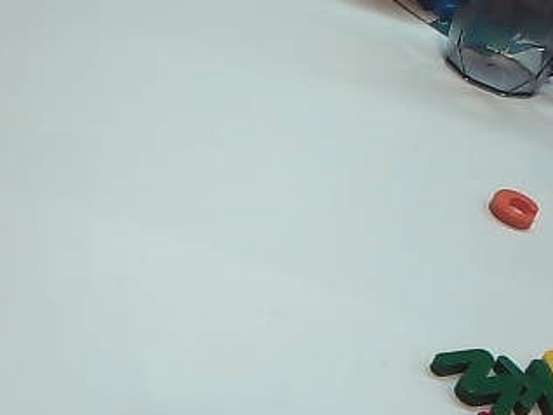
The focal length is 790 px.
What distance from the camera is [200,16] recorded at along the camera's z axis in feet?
1.536

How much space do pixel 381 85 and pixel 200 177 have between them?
0.158m

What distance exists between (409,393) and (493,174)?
16.8cm

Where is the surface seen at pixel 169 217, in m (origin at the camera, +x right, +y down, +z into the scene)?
(-0.044, 0.004, 0.322)

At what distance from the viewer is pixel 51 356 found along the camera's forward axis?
25.5cm

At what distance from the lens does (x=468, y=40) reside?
48.7 cm

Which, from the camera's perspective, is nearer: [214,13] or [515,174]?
[515,174]

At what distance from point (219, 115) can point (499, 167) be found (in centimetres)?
15.3

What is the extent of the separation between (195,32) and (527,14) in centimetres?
19.4

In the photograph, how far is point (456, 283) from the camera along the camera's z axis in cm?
33.9

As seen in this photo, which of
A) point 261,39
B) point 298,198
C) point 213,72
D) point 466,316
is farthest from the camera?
point 261,39

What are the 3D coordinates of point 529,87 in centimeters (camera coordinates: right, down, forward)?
(15.8, -7.5, 49.4)

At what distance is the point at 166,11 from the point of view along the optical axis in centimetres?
46.3

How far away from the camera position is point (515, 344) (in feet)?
1.048

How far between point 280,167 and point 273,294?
84 mm

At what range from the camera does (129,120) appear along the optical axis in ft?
1.201

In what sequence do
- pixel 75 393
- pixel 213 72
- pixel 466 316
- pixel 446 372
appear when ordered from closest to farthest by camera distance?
pixel 75 393, pixel 446 372, pixel 466 316, pixel 213 72

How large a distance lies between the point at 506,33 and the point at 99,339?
32.0 centimetres

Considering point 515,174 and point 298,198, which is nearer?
point 298,198

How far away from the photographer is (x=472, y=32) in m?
0.483

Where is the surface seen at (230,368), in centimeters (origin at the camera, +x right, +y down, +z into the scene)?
(-1.6, 5.5, 27.2)

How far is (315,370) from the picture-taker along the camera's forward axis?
28.1 centimetres

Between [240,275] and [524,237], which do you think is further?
[524,237]
